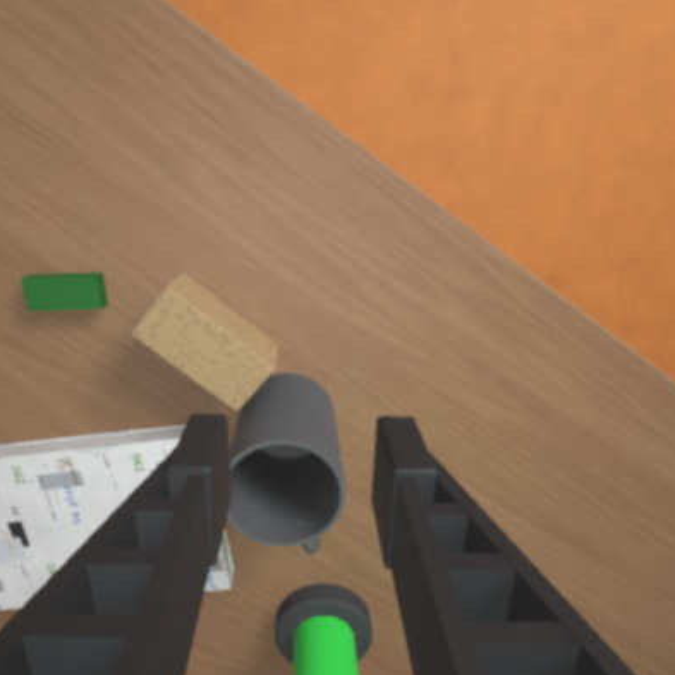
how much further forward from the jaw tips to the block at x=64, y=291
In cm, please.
25.8 cm
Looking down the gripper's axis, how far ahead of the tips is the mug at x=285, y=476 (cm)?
23.9 cm
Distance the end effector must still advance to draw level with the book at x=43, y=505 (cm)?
24.5 cm
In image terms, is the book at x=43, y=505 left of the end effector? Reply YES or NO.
YES
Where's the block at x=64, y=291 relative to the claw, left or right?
left
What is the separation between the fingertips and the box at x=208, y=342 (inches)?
9.4 in
